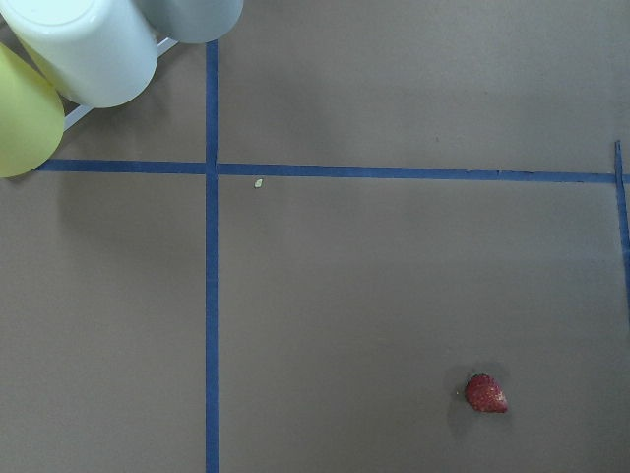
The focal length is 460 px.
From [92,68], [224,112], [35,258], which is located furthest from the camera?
[224,112]

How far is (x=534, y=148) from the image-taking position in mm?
441

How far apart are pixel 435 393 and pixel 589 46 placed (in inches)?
14.99

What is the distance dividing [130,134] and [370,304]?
0.803 ft

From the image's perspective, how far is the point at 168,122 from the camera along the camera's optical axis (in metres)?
0.380

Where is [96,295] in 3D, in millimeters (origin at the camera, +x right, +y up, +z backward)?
(-170, -44, -356)

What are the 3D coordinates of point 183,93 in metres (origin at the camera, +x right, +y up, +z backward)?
(-0.111, 0.123, -0.385)

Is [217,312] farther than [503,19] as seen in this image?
No

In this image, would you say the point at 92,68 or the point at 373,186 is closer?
the point at 92,68

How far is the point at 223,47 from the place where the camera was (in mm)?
395

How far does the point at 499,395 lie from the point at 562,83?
0.310 meters

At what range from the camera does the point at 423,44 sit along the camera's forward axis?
0.431m

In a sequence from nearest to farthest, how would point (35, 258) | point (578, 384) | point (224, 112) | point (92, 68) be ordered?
1. point (92, 68)
2. point (35, 258)
3. point (224, 112)
4. point (578, 384)

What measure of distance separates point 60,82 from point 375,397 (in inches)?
12.83

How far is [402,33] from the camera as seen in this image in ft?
1.405

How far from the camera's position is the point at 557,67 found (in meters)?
0.456

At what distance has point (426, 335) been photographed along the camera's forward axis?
0.402 meters

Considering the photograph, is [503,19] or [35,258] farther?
[503,19]

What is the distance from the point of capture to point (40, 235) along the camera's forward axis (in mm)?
353

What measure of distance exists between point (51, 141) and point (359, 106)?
0.248 m

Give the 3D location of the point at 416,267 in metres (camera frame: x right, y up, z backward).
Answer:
(0.090, -0.025, -0.407)

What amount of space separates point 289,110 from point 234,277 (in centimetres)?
15.2

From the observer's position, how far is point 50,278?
1.152 feet
